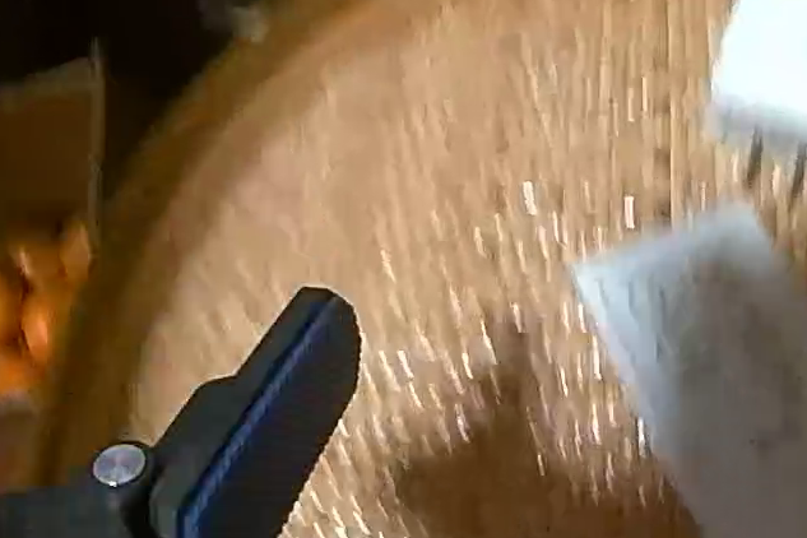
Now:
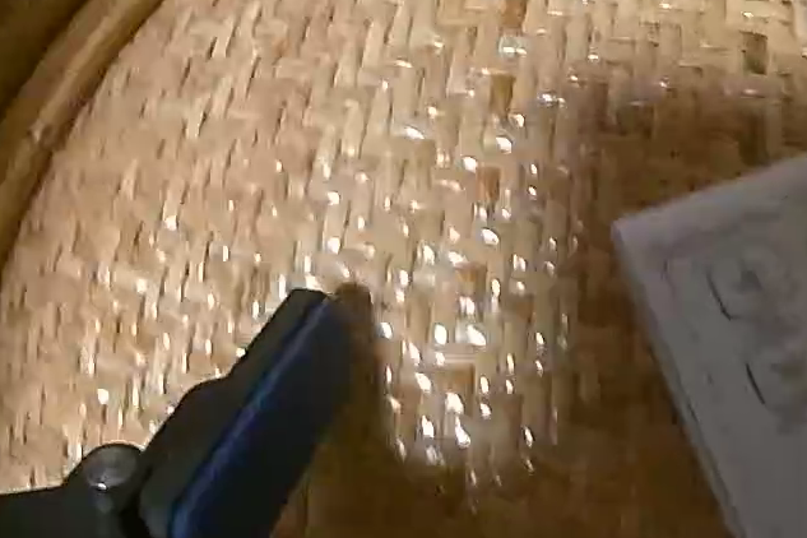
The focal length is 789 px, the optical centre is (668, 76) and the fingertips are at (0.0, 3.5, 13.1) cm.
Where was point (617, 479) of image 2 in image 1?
[587, 443]
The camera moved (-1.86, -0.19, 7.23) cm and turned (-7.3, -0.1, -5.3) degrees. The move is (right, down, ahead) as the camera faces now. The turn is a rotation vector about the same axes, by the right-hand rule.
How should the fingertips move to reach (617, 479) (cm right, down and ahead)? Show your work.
Match in image 1: (587, 443)
Lens distortion: large, but it has little effect on this depth
Without the rotation = (587, 443) rotated by (7.3, 0.1, 5.3) degrees = (565, 319)
Disparity in y = 319 − 479 = -160 px
Pixels from centre = 319 − 76 = 243 px
Depth = (focal length × move down − pixels from centre × move ahead) / disparity = (789 × (-0.19) − 243 × 7.23) / (-160) = (-149.91 − 1756.89) / (-160) = -1906.8 / (-160) = 11.9 cm
Right of the camera ≈ -0.8 cm
Down from the camera ≈ 6.7 cm
From the fingertips = (right, down, depth) − fingertips = (-0.8, 6.7, 11.9) − (0.0, 3.5, 13.1) = (-0.8, 3.2, -1.2) cm
Would closing now pinch that exact spot? no
